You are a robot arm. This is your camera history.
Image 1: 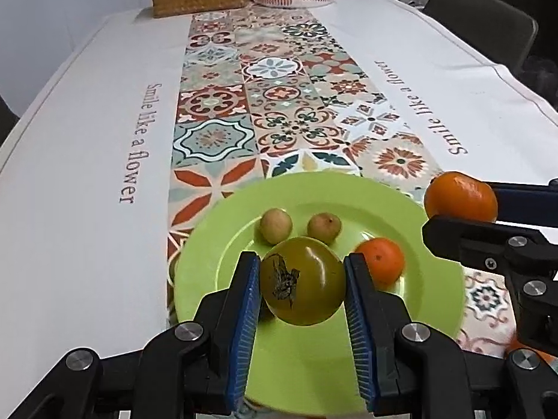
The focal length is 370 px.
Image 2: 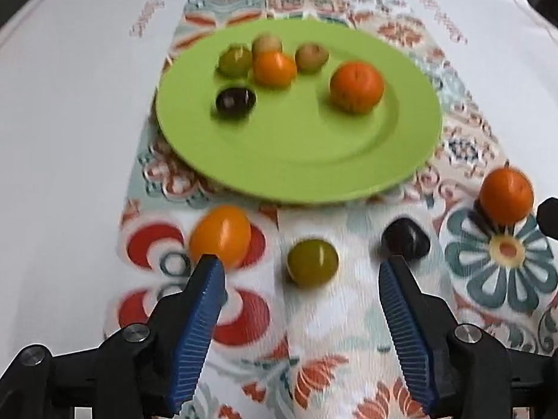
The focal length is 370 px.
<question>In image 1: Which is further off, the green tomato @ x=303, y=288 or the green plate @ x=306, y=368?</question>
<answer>the green plate</answer>
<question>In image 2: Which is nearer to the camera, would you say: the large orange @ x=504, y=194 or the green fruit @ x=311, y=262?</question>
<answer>the green fruit</answer>
